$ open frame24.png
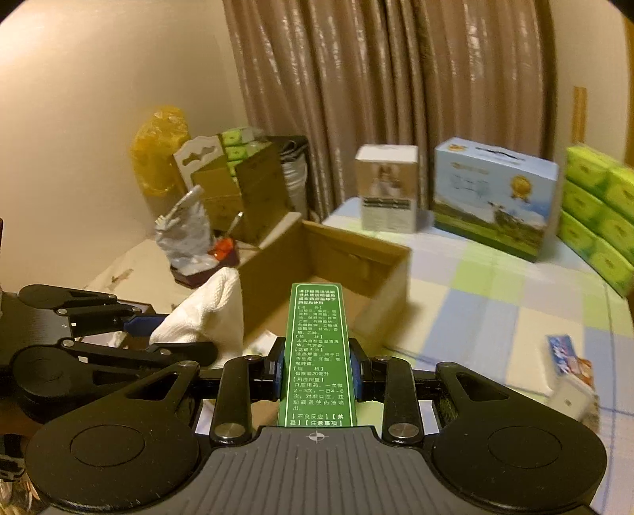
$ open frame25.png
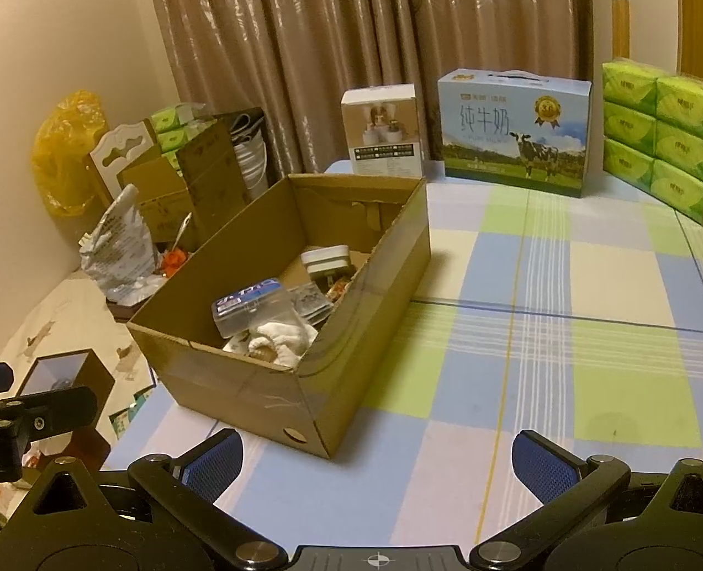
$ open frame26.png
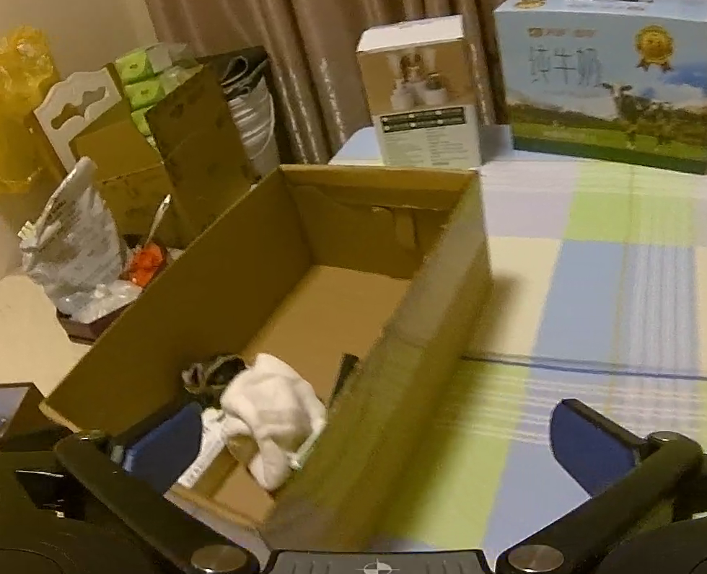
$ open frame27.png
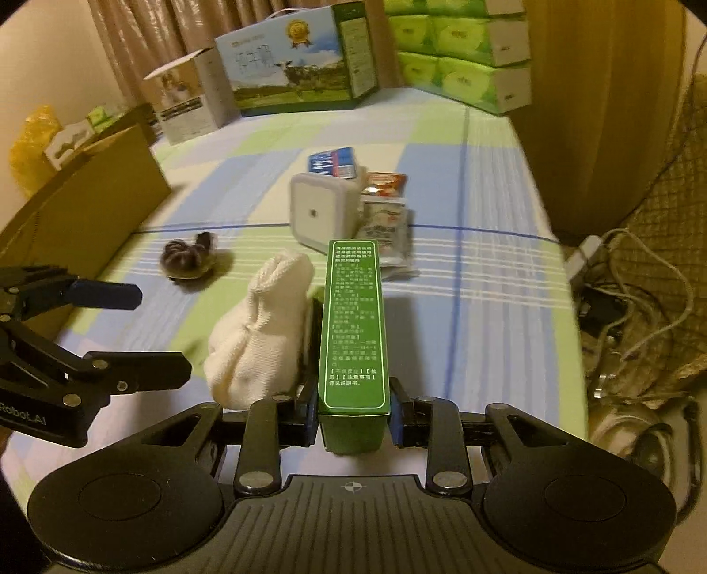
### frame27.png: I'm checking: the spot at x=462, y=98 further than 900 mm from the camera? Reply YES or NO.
NO

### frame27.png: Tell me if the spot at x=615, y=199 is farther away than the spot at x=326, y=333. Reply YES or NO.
YES

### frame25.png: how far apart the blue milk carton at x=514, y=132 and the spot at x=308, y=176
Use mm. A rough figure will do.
Looks like 378 mm.

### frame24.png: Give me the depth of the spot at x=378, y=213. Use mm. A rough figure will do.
It's 675 mm away.

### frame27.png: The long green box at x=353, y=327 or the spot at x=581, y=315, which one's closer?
That's the long green box at x=353, y=327.

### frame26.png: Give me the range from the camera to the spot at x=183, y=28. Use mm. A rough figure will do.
Somewhere near 1792 mm.

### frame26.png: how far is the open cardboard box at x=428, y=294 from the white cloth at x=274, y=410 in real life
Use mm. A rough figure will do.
They're about 141 mm apart.

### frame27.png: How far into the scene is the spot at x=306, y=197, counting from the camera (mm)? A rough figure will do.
Depth: 274 mm.

